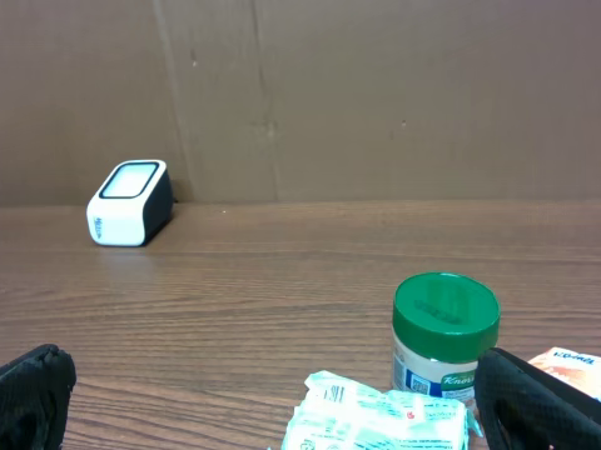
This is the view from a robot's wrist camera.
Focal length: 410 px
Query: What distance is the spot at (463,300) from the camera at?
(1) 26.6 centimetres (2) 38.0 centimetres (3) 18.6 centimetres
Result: 1
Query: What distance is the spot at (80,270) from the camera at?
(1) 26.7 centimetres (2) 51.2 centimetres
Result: 2
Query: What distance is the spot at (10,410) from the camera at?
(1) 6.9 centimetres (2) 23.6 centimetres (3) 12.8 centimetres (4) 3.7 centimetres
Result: 1
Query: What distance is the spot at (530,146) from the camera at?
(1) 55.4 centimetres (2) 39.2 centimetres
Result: 1
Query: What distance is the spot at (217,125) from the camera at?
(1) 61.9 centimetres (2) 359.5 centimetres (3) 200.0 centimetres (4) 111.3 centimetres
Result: 1
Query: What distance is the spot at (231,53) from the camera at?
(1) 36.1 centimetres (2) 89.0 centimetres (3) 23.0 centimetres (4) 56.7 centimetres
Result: 4
